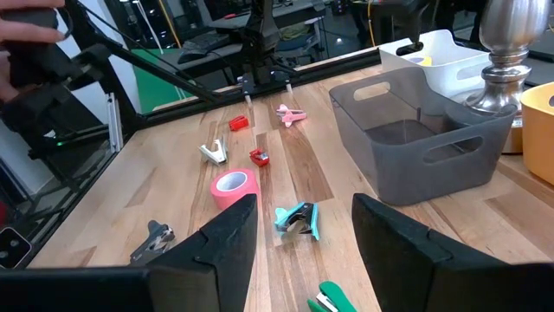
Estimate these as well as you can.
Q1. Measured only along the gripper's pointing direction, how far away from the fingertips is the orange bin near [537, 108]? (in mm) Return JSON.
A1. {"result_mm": 150}

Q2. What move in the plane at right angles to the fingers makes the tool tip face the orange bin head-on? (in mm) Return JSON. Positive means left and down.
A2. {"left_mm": -216, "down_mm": -8}

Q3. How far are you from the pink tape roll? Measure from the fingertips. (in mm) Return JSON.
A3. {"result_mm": 286}

